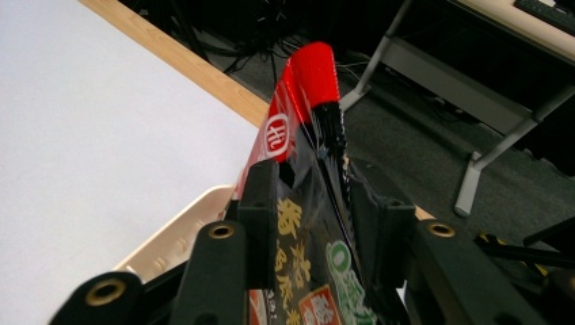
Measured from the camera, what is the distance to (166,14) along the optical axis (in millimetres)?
1427

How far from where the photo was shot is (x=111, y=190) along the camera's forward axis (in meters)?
0.31

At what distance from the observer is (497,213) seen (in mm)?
1468

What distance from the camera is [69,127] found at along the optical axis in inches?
13.26

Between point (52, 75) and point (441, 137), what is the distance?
6.012 feet

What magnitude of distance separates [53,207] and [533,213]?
1997 millimetres

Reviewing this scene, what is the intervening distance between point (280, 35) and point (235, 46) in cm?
30.9

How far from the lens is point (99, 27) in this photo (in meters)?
0.46

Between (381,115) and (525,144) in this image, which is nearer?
(381,115)

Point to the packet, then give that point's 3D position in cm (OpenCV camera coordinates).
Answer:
[299, 156], at (0.5, -0.2, 11.3)

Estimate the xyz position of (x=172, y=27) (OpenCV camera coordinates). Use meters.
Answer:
(-0.578, -0.683, 1.486)

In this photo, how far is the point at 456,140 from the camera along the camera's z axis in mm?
1767

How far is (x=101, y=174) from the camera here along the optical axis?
31.3 centimetres

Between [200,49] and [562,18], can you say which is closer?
[562,18]

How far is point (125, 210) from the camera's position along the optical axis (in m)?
0.30

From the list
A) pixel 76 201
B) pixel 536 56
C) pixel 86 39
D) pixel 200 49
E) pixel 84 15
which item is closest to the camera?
pixel 76 201

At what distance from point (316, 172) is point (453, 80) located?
1605mm

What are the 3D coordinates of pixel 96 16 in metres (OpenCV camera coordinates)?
(-0.309, -0.236, 0.475)
